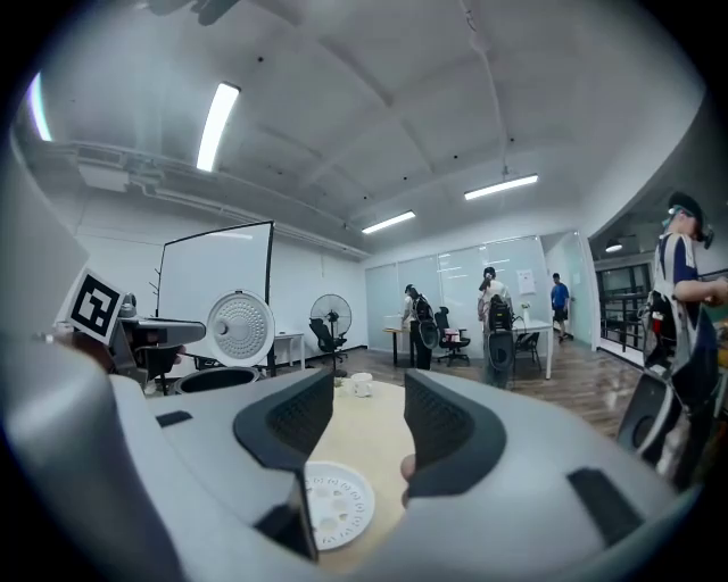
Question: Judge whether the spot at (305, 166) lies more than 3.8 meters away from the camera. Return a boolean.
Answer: false

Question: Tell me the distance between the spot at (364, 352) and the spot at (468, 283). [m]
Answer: about 3.0 meters

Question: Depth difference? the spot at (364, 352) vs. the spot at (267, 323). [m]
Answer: about 3.7 meters

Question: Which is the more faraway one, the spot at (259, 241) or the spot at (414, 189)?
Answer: the spot at (414, 189)

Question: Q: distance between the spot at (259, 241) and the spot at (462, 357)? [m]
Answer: about 3.7 meters

